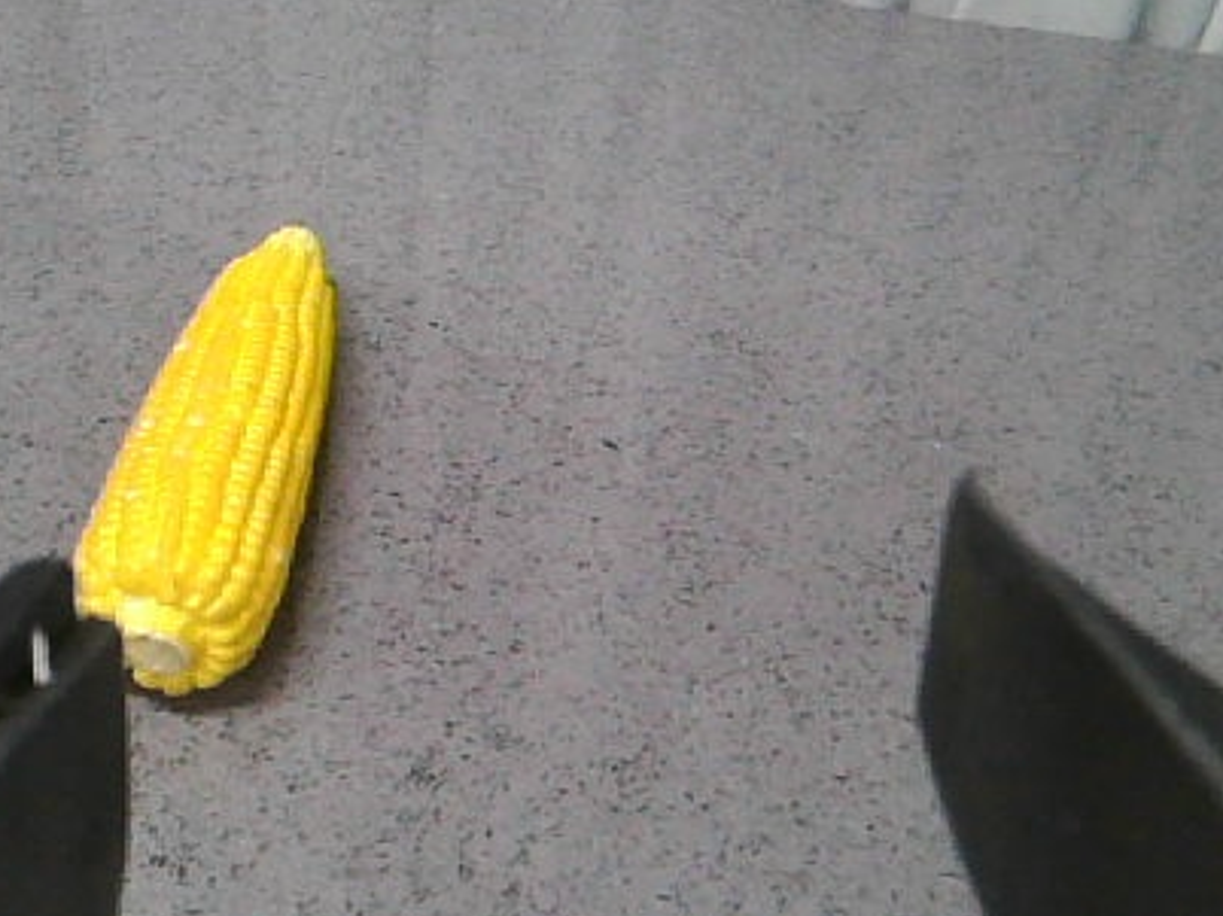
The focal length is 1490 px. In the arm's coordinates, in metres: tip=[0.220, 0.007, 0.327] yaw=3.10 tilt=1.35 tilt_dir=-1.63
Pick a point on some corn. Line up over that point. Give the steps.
Corn: at (217, 458)
Where the gripper would land: below the picture
Offset right in the picture ≈ -0.063 m
Offset up in the picture ≈ 0.210 m
Picture right, in the arm's axes = (cos(yaw), sin(yaw)) = (cos(3.10), sin(3.10)) = (-0.999, 0.042)
Picture up, in the arm's axes = (-sin(yaw), cos(yaw)) = (-0.042, -0.999)
Move = offset right × picture right + offset up × picture up = -0.063 × (-0.999, 0.042) + 0.210 × (-0.042, -0.999) = (0.054, -0.212) m
Goal = tip + move = (0.220, 0.007) + (0.054, -0.212) = (0.274, -0.205) m
Length of the move = √(0.054² + (-0.212)²) = 0.219 m
Lined up before moving (within 0.02 m)? 0.219 ≥ 0.02, so no
